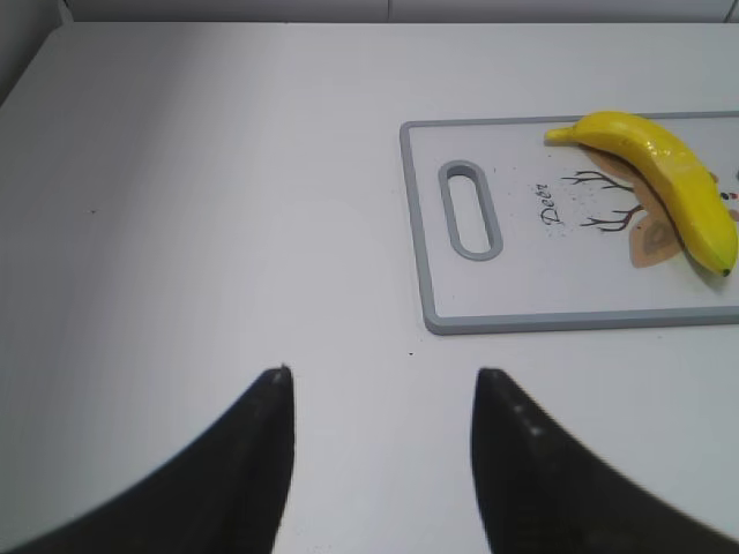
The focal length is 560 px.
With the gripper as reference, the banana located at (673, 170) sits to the right.
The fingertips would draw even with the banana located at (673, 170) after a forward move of 34.3 cm.
